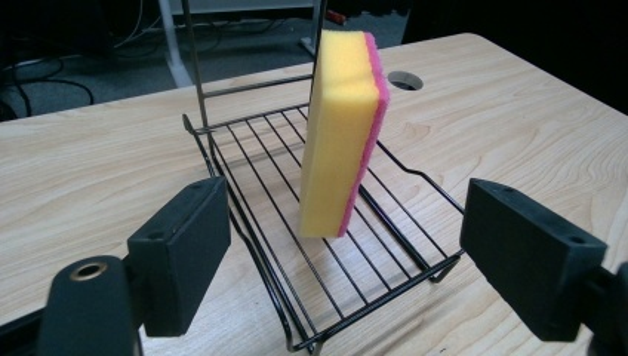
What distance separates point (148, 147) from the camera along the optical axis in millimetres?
300

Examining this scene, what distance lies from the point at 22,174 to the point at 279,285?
0.760 feet

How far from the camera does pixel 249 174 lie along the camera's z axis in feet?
0.960

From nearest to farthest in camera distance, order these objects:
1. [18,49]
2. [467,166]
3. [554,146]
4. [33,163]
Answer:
[33,163]
[467,166]
[554,146]
[18,49]

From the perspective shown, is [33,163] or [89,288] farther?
[33,163]

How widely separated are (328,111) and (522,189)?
0.274m

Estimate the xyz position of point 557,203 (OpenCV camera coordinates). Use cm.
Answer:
(24.1, 2.5, 31.6)

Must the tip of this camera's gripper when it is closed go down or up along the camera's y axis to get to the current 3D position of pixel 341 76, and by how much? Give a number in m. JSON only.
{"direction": "up", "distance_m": 0.056}

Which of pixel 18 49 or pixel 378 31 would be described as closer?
pixel 18 49

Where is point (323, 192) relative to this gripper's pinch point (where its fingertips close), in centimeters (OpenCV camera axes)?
(-0.4, 0.0, 7.0)

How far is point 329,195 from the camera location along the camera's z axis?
0.184 m

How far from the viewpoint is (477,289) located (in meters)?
0.243

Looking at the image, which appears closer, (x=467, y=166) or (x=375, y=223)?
(x=375, y=223)

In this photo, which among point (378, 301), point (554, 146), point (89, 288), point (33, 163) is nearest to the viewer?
point (89, 288)

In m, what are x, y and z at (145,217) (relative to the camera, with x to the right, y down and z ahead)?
(-0.131, 0.030, 0.250)

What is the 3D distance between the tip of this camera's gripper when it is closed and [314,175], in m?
0.062

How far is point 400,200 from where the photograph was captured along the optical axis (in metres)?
0.293

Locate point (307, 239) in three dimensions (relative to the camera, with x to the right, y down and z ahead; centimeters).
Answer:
(-0.6, 4.8, 25.5)

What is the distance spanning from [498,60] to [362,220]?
0.434 meters

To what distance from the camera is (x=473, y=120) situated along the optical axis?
39.8 centimetres

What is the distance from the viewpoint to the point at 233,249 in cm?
24.1

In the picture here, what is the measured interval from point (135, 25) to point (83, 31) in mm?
440

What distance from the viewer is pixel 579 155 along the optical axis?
374 mm

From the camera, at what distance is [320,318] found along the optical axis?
0.215m

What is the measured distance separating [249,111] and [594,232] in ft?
1.174

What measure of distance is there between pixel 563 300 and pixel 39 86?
1837 millimetres

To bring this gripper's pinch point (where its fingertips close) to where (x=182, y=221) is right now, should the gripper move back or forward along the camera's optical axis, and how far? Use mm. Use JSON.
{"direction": "back", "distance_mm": 42}
